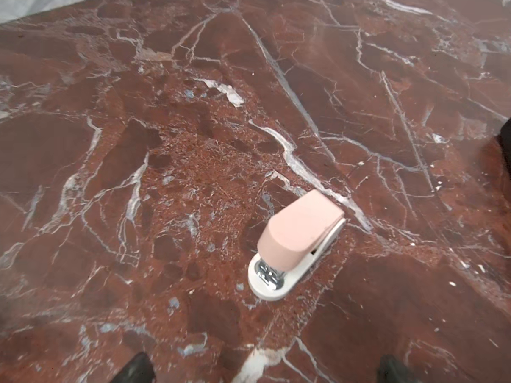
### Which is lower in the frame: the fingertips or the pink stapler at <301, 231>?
the fingertips

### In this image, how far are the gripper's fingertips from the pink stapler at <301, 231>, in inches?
roughly 2.4 inches

